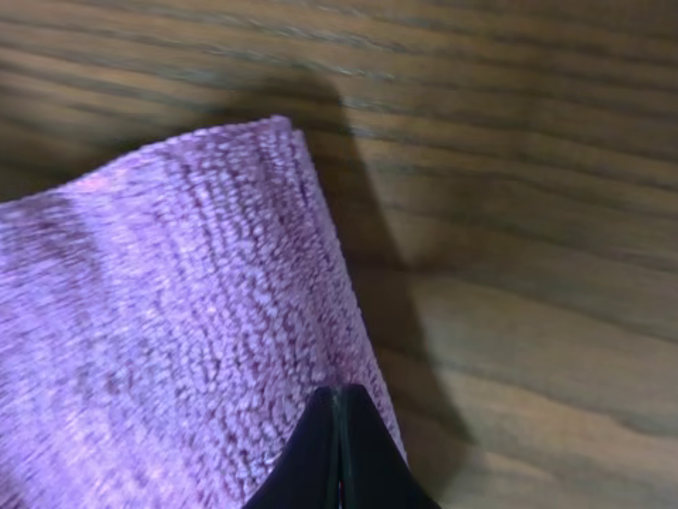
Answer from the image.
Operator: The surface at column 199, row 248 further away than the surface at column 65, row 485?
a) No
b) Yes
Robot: a)
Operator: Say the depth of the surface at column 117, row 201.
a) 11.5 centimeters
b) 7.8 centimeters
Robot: a)
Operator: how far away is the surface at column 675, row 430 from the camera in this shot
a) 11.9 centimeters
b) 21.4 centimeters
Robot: a)
